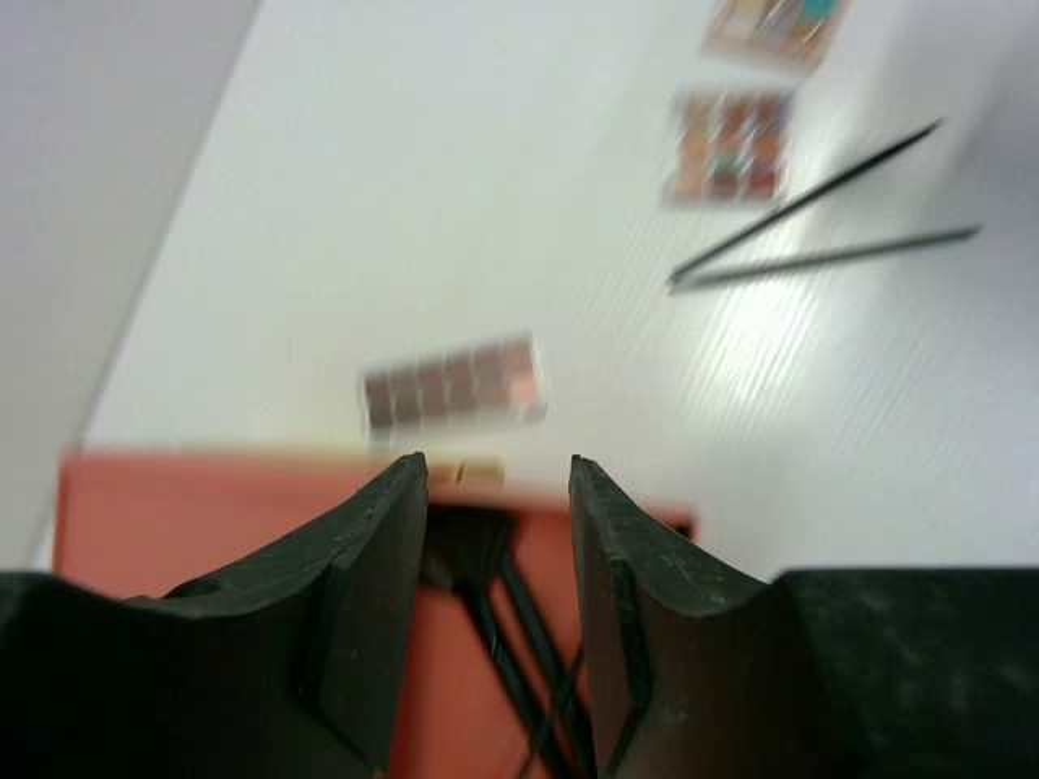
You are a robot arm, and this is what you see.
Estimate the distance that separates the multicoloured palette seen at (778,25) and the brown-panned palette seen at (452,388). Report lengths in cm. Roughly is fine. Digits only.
30
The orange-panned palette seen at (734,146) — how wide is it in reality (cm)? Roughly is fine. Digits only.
6
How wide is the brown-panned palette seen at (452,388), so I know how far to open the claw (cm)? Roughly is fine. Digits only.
5
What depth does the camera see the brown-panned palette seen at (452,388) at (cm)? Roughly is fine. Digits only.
43
